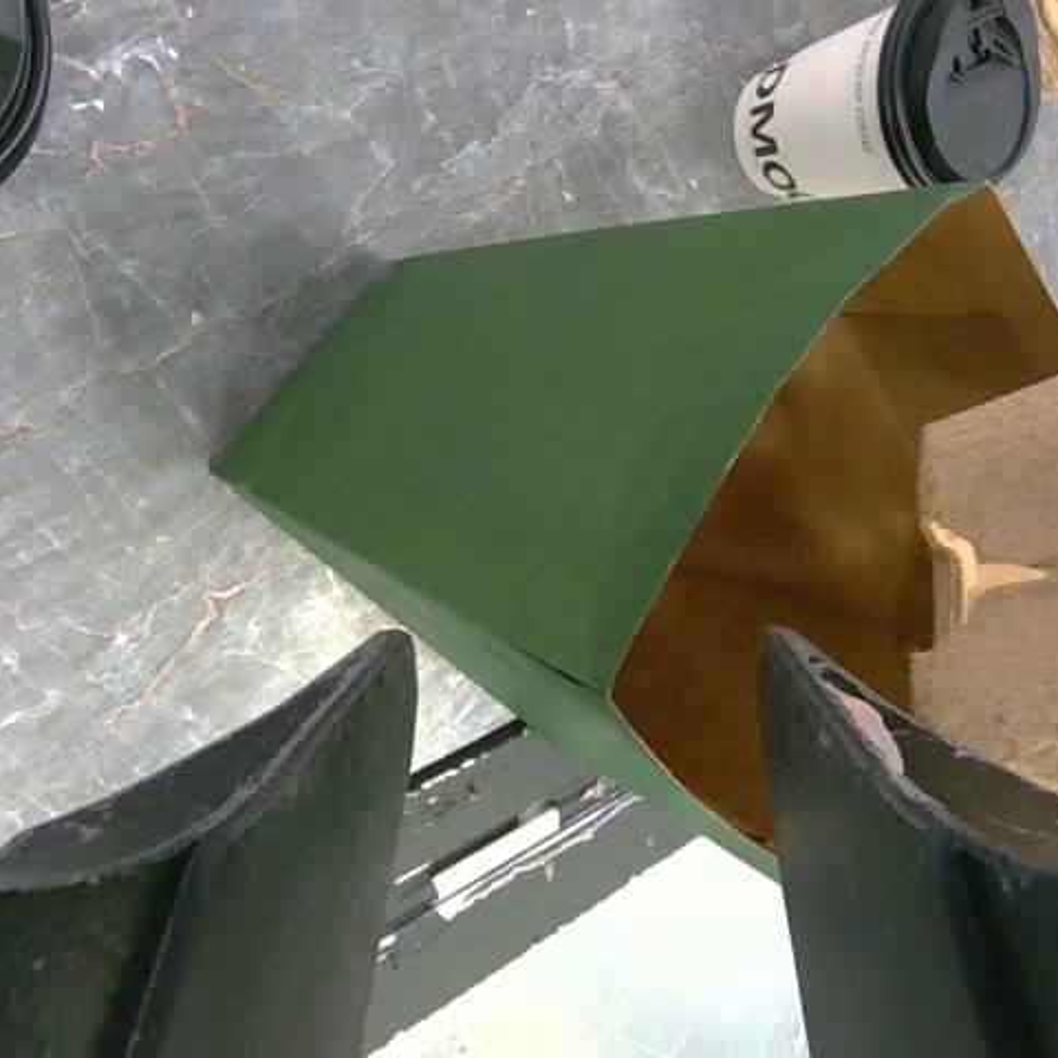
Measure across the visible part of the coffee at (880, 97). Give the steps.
Actual span ~ 13.3 cm
Opposite edges: (736, 113), (1040, 80)
Span in the image = sqrt((1040 - 736)**2 + (113 - 80)**2) = 306 px
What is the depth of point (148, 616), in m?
0.354
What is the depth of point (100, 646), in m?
0.347
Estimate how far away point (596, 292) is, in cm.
22.0
